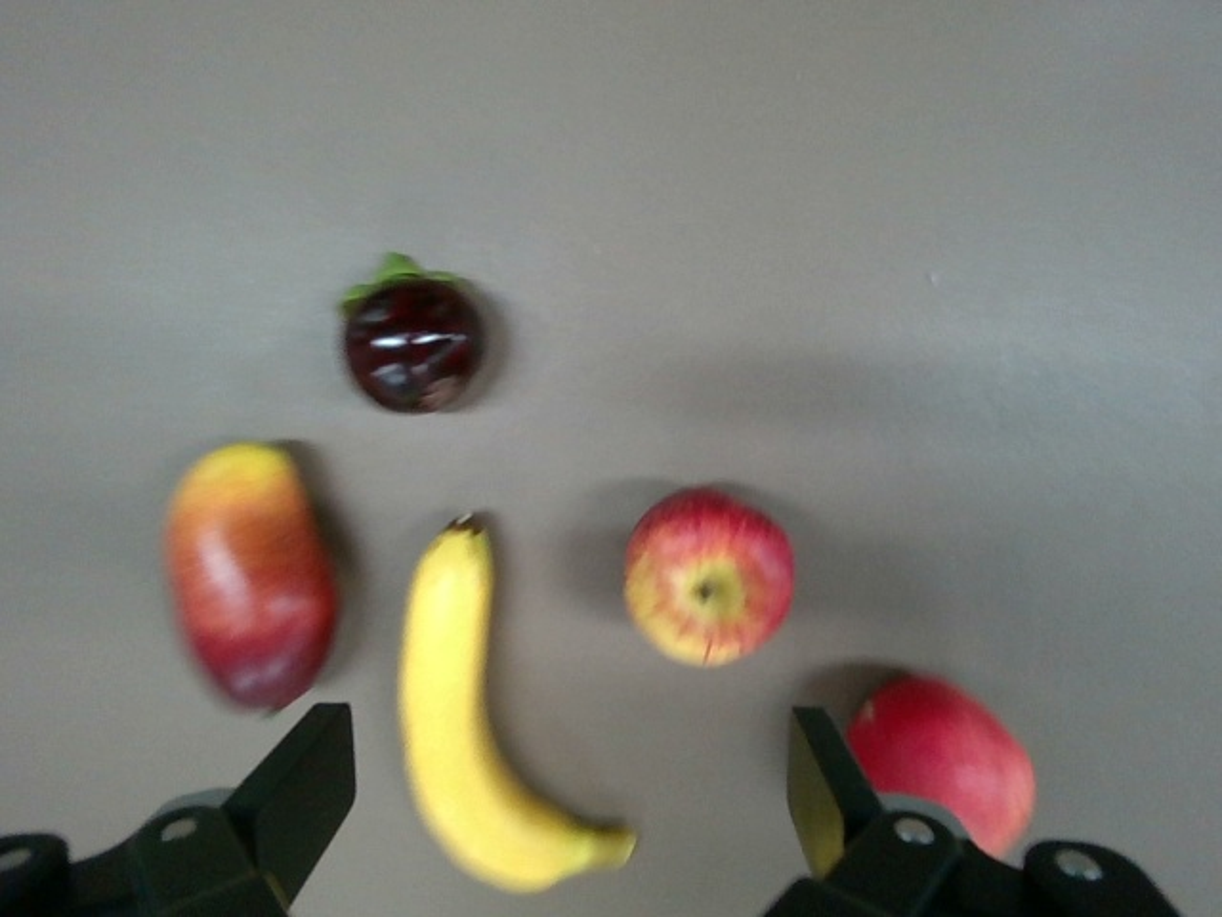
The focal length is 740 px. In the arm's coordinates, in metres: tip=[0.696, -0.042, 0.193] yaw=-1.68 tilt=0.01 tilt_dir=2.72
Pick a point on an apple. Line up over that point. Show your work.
Apple: pixel (709, 577)
Where the gripper would land: (598, 553)
Offset right in the picture ≈ 0.047 m
Offset up in the picture ≈ 0.002 m
Picture right, in the arm's axes = (cos(yaw), sin(yaw)) = (cos(-1.68), sin(-1.68)) = (-0.109, -0.994)
Picture up, in the arm's axes = (-sin(yaw), cos(yaw)) = (0.994, -0.109)
Move = offset right × picture right + offset up × picture up = 0.047 × (-0.109, -0.994) + 0.002 × (0.994, -0.109) = (-0.003, -0.047) m
New position = tip + move = (0.696, -0.042) + (-0.003, -0.047) = (0.693, -0.089) m
Length of the move = √((-0.003)² + (-0.047)²) = 0.047 m
Already lined up (within 0.02 m)? 0.047 ≥ 0.02, so no
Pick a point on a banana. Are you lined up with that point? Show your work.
Banana: pixel (461, 705)
Where the gripper would land: (598, 553)
Offset right in the picture ≈ -0.064 m
Offset up in the picture ≈ -0.063 m
Picture right, in the arm's axes = (cos(yaw), sin(yaw)) = (cos(-1.68), sin(-1.68)) = (-0.109, -0.994)
Picture up, in the arm's axes = (-sin(yaw), cos(yaw)) = (0.994, -0.109)
Move = offset right × picture right + offset up × picture up = -0.064 × (-0.109, -0.994) + (-0.063) × (0.994, -0.109) = (-0.056, 0.070) m
New position = tip + move = (0.696, -0.042) + (-0.056, 0.070) = (0.640, 0.028) m
Length of the move = √((-0.056)² + 0.070²) = 0.090 m
Lined up (within 0.02 m)? 0.090 ≥ 0.02, so no
